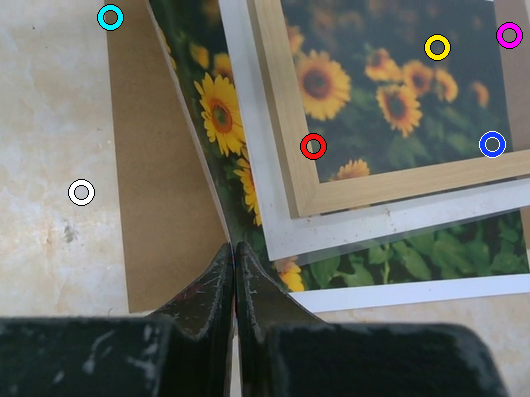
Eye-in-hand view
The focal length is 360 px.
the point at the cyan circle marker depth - 25.3 centimetres
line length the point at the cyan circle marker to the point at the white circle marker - 12.9 centimetres
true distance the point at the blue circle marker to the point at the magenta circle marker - 12.0 centimetres
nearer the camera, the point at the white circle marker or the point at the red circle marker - the point at the white circle marker
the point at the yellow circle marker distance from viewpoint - 33.8 centimetres
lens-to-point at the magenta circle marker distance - 36.8 centimetres
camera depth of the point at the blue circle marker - 34.2 centimetres
